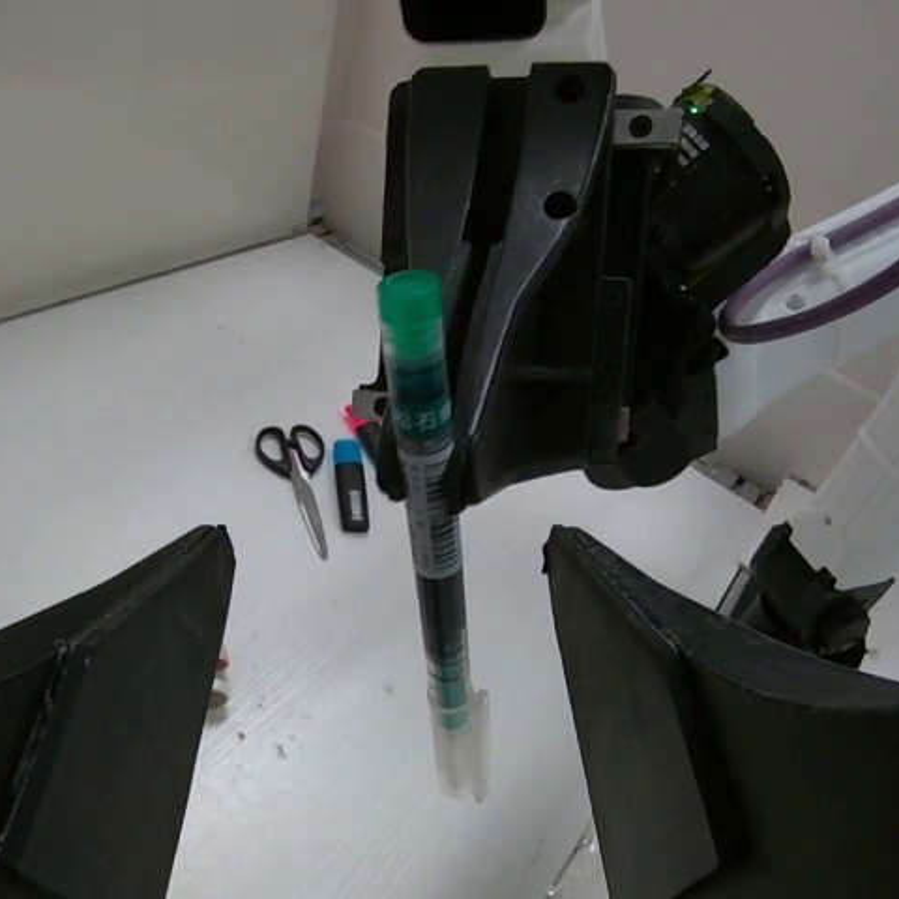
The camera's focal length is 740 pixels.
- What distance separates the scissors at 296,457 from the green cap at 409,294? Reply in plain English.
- Straight line: 0.578 m.
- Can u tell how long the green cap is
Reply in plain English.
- That's around 0.013 m.
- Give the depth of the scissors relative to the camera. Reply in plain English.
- Around 0.672 m.
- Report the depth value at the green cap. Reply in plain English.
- Looks like 0.105 m.
